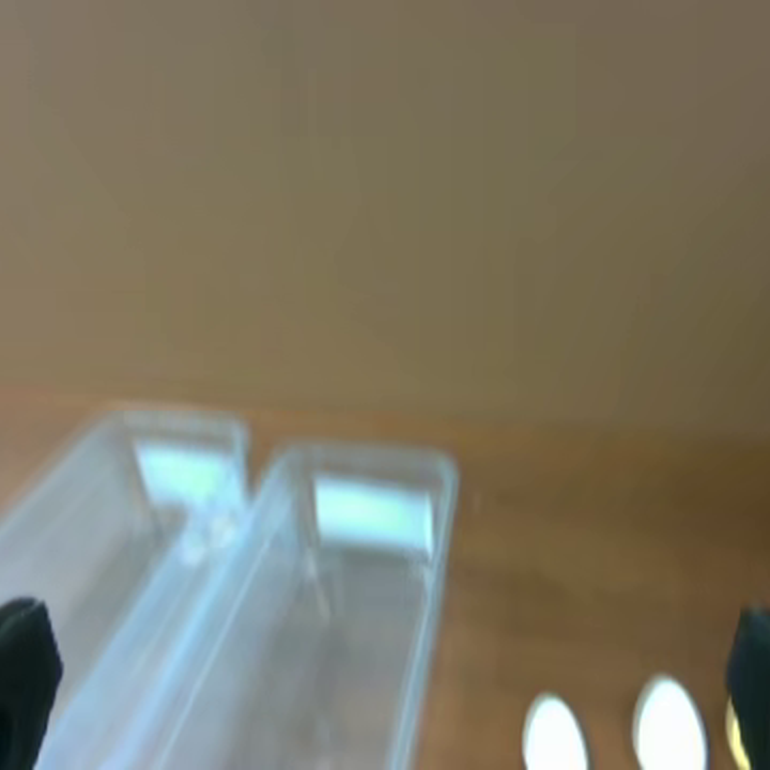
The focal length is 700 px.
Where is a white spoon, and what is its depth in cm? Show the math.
Location: (552, 736)
Opposite edges: (525, 731), (580, 731)
Size in the image = 580 - 525 = 55 px
Physical size ≈ 3.2 cm
Distance from the camera = focal length * physical size / size in the image = 700 * 3.2 / 55 = 40.7 cm
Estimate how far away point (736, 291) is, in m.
0.545
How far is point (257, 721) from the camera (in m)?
0.427
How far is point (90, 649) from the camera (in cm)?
47.4
